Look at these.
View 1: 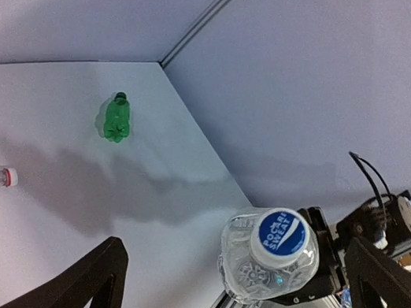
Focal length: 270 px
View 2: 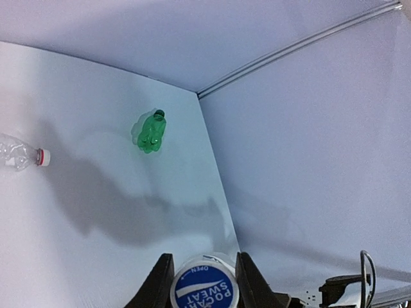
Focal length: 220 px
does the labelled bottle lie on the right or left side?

left

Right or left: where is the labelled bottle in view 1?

right

